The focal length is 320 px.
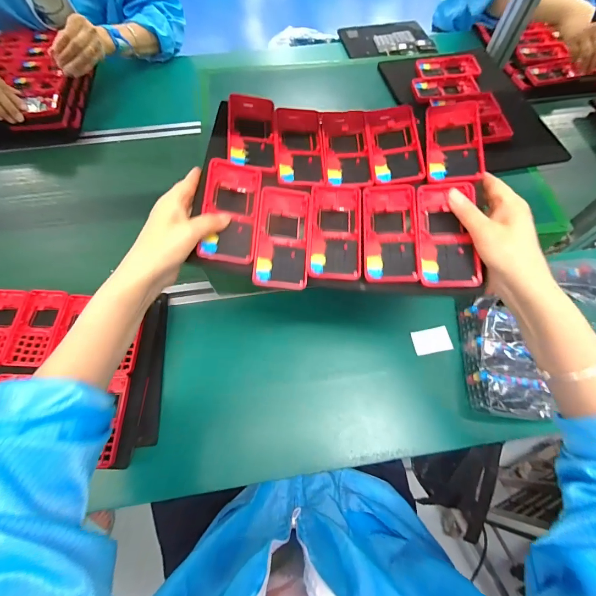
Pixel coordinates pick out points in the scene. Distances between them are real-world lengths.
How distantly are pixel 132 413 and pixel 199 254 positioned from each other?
0.281 metres

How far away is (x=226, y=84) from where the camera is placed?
2.216 feet

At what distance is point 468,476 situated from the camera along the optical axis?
655mm

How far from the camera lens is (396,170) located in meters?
0.603

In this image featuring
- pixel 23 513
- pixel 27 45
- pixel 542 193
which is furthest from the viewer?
pixel 27 45

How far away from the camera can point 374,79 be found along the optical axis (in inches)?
26.75

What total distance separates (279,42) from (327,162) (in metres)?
1.161

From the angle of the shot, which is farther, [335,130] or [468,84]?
[468,84]

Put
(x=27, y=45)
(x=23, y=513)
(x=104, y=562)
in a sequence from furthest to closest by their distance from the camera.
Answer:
(x=27, y=45) > (x=104, y=562) > (x=23, y=513)

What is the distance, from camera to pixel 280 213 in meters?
0.393

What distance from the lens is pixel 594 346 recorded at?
0.302 metres

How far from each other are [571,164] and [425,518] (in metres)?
1.156

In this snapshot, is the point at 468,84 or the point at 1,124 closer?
the point at 468,84

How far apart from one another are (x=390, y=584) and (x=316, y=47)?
1521 millimetres

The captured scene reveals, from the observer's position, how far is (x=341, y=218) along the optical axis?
0.401 metres

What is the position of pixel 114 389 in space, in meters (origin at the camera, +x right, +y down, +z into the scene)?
(-0.262, 0.131, 0.456)

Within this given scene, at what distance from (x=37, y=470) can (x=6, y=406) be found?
6.2 cm

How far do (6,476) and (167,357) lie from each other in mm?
312

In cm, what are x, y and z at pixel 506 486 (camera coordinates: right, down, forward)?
(67.3, 60.9, 103.4)

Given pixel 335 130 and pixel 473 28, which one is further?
pixel 473 28

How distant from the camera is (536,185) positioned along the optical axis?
1.831ft

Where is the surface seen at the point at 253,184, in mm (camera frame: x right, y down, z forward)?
(-54, -137, 386)

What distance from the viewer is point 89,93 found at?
2.707 ft
